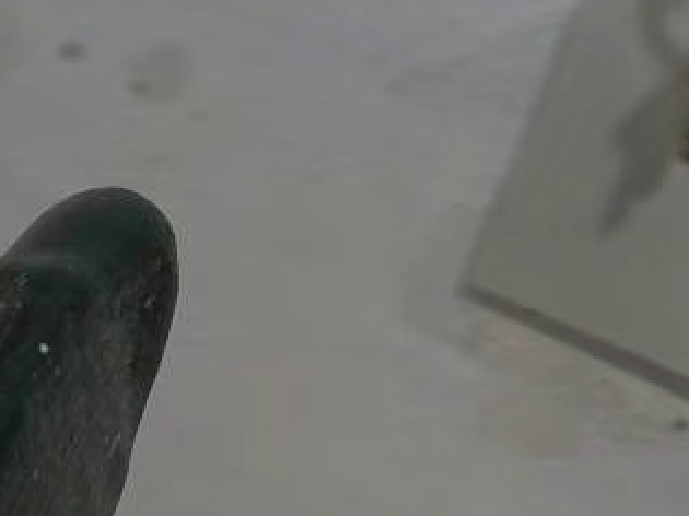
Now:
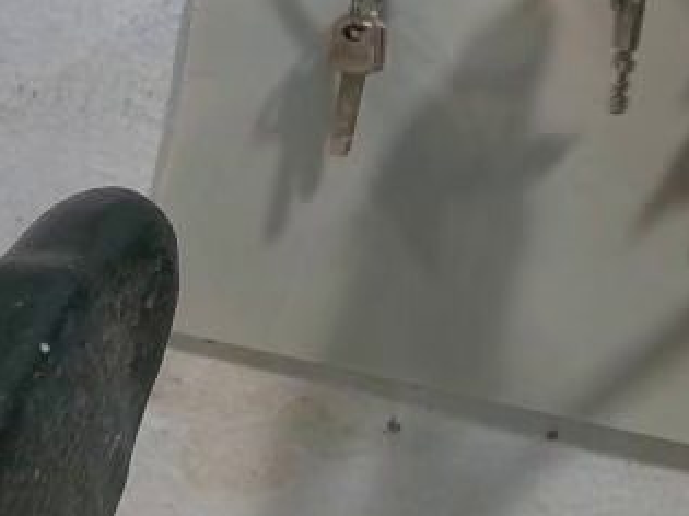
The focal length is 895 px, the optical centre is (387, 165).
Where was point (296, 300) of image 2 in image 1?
[616, 290]
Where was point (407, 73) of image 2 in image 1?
out of view
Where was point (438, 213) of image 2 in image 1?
out of view
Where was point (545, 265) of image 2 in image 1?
out of view
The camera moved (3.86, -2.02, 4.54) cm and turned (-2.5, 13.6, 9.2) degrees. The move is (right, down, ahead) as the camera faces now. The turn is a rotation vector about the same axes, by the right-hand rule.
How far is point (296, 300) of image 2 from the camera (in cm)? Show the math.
In image 1: (616, 290)
Lens distortion: small
With the camera's turn undone = (616, 290) rotated by (2.5, -13.6, -9.2) degrees = (412, 227)
Parallax in x = 412 − 296 = 116 px
Pixels from centre = 412 − 387 = 25 px
Depth = (focal length × move right − pixels from centre × move ahead) / parallax = (895 × 3.86 − 25 × 4.54) / 116 = (3454.7 − 113.5) / 116 = 3341.2 / 116 = 28.8 cm
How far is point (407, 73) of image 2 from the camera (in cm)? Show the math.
In image 1: out of view, so can't triangulate
Depth by eye ≈ 26.5 cm
